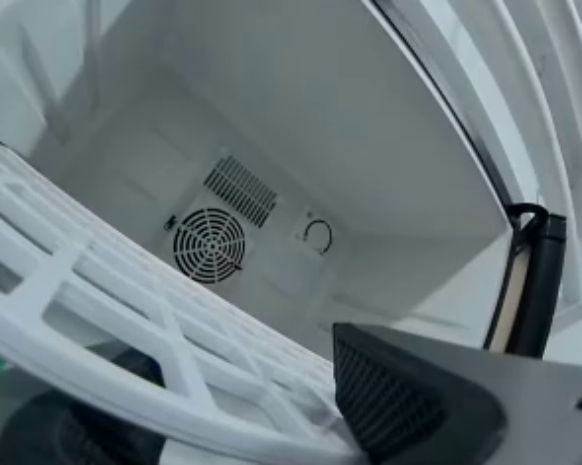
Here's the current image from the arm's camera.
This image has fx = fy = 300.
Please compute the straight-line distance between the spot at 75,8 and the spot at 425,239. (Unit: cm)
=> 36.6 cm
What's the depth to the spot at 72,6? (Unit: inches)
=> 3.2 in
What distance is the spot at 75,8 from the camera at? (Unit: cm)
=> 8.5 cm
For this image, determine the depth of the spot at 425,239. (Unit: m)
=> 0.334 m
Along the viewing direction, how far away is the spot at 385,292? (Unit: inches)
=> 13.2 in
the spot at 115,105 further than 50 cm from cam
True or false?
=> false
